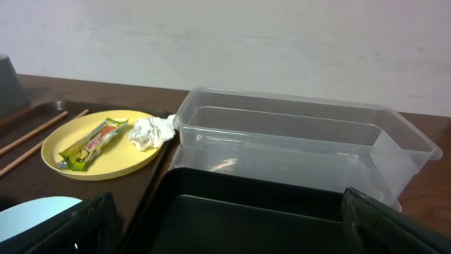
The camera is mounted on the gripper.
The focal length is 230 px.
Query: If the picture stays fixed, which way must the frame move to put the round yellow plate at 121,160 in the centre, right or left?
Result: left
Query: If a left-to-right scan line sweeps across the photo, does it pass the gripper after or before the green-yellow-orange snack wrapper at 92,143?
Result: after
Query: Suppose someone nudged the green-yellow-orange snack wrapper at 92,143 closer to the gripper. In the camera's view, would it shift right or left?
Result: right
